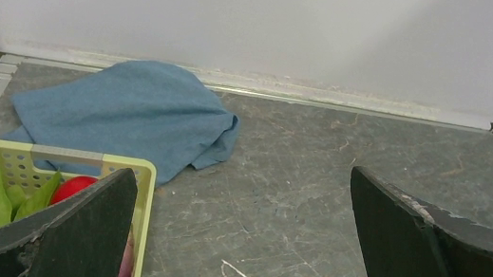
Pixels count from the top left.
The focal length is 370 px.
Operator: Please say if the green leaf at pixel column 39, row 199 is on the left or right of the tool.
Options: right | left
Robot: left
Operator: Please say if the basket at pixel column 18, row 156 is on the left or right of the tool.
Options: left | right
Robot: left
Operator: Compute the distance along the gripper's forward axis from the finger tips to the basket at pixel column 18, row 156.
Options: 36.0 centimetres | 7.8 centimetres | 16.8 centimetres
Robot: 16.8 centimetres
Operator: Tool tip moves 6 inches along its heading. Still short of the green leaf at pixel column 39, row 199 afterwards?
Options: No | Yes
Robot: No
